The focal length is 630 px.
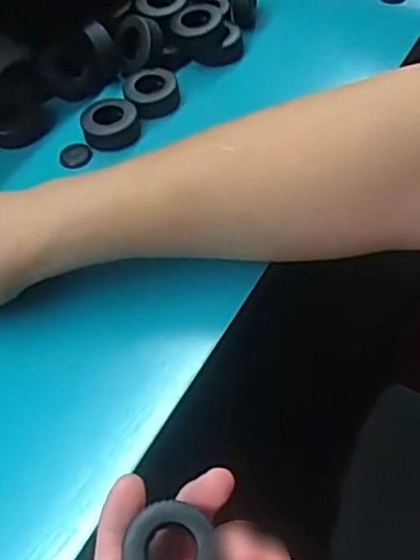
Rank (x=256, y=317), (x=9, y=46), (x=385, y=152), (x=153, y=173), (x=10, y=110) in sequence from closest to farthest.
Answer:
1. (x=385, y=152)
2. (x=153, y=173)
3. (x=10, y=110)
4. (x=9, y=46)
5. (x=256, y=317)

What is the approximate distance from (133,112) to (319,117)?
0.19 m

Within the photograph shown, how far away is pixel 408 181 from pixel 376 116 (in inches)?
1.24

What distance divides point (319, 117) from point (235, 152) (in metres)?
0.04

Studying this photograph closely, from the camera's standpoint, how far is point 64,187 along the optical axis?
0.33 metres

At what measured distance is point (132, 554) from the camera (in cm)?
23.8

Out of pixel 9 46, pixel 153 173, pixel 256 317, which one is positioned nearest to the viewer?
pixel 153 173

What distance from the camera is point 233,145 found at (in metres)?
0.30

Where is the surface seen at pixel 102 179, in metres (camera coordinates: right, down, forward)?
(-0.055, -0.051, 0.326)

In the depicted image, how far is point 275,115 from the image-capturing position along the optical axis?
30.1cm

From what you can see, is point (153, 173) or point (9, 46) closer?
point (153, 173)

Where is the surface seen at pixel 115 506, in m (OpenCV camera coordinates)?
(-0.038, 0.091, 0.252)

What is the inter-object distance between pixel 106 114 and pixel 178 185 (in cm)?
17.1

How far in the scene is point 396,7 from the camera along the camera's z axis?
536 mm

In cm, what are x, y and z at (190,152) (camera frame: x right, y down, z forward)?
(-1.0, -6.3, 31.6)

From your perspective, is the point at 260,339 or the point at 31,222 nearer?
the point at 31,222

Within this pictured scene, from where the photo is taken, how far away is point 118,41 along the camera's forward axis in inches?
19.11

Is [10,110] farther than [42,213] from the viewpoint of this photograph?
Yes

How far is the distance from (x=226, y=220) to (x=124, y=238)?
53mm

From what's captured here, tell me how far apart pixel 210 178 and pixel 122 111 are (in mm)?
178

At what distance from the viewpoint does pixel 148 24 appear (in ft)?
1.56

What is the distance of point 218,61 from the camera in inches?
19.44

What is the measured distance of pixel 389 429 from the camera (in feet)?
1.67
